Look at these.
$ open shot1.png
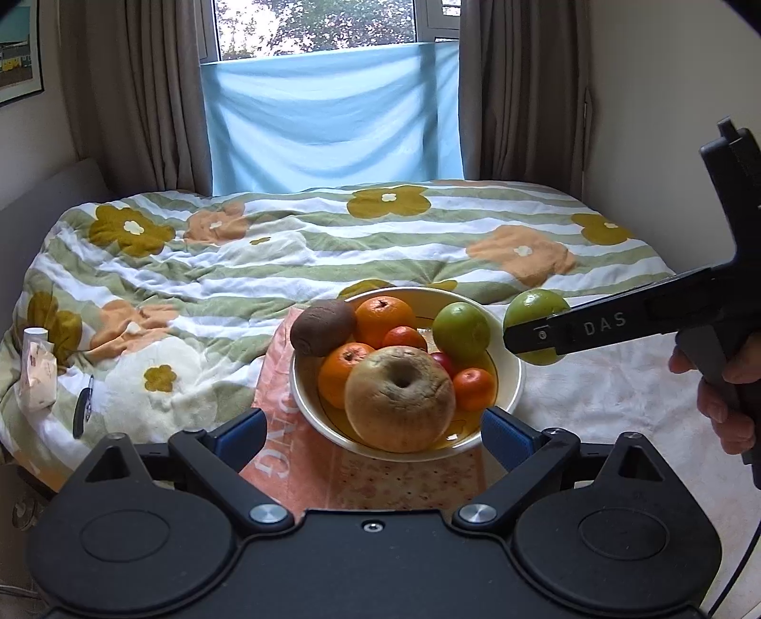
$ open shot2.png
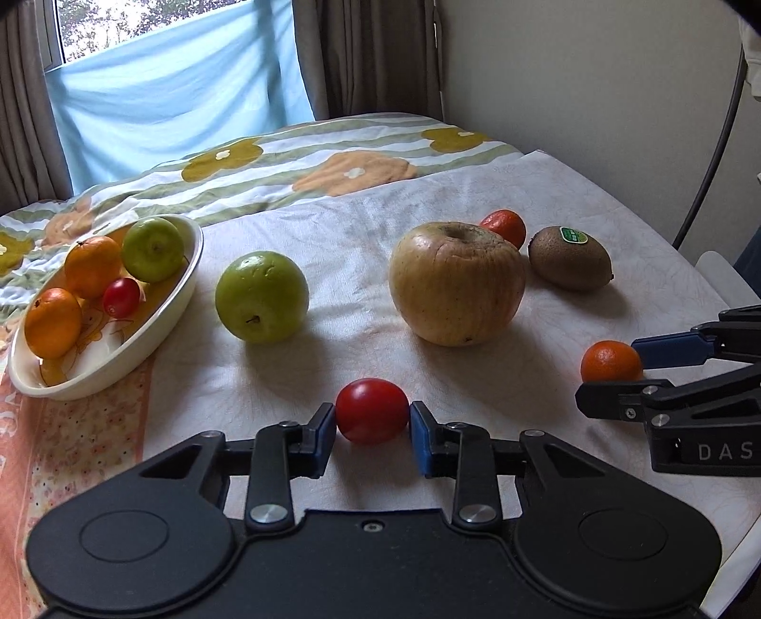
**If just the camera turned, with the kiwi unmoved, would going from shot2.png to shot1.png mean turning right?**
yes

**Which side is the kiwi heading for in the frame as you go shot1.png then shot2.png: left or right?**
right

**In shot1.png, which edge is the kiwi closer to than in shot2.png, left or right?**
left

